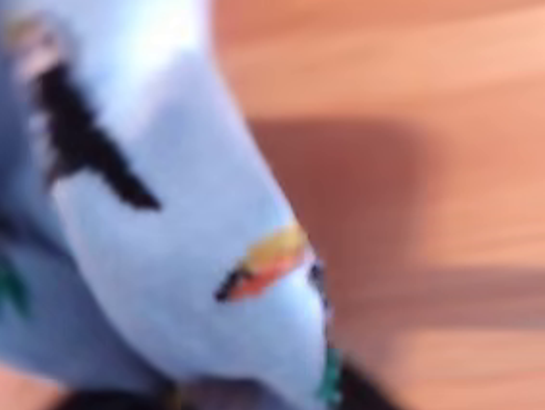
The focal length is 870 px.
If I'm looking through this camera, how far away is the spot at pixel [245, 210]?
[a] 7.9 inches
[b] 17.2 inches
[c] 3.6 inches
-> c
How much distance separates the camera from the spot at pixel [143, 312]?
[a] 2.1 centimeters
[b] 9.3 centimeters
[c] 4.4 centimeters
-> b
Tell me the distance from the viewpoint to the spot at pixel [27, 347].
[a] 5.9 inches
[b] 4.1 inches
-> b
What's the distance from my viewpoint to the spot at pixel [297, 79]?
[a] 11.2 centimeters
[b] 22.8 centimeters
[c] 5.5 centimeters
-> a
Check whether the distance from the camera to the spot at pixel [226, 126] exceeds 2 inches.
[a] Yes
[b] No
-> a
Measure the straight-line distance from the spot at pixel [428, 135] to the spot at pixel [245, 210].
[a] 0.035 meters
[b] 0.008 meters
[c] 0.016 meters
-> a
